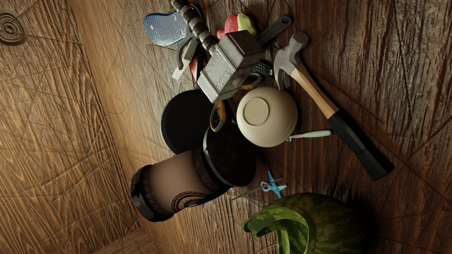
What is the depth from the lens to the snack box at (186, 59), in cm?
107.7
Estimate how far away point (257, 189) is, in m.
0.88
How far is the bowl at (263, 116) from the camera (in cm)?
76.1
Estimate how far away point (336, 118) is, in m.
0.64
